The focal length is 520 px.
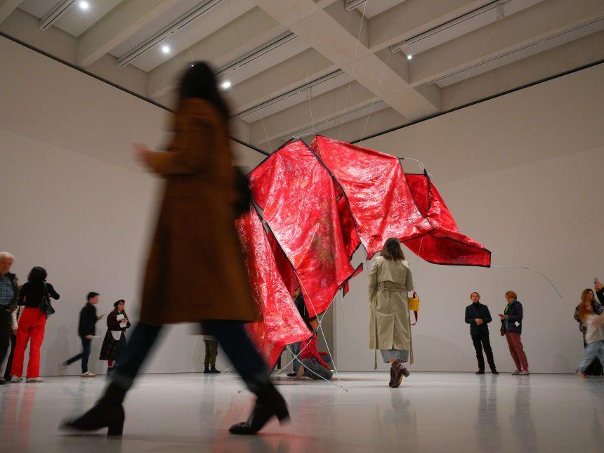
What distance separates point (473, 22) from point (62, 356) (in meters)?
10.1

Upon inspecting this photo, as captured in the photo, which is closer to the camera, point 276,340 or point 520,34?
point 276,340

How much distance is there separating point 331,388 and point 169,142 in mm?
3848

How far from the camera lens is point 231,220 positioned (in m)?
2.15

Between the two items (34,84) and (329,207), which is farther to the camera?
(34,84)

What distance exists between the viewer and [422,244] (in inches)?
218

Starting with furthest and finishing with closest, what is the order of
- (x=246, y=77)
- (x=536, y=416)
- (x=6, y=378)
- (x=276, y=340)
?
(x=246, y=77) → (x=6, y=378) → (x=276, y=340) → (x=536, y=416)

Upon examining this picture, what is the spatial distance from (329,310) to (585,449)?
1259cm

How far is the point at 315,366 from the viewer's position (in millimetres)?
7319

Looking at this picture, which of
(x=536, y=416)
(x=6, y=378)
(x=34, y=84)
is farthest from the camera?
(x=34, y=84)

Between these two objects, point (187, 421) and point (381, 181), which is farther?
point (381, 181)

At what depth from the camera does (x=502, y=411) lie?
2.84m

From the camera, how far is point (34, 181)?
955cm

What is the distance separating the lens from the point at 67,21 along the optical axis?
33.5 feet

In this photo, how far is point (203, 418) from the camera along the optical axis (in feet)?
8.75

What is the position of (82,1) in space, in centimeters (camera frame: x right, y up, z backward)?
(-402, 413, -962)

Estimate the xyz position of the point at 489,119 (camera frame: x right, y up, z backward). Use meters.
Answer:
(4.27, 2.44, -11.58)

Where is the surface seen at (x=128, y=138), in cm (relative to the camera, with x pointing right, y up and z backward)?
(-370, 187, -1114)

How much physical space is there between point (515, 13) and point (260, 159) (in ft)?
24.3

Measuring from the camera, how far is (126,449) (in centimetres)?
174

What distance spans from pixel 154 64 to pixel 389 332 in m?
8.96

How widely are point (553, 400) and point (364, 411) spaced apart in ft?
4.98

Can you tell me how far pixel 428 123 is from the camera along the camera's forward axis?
12.6 m
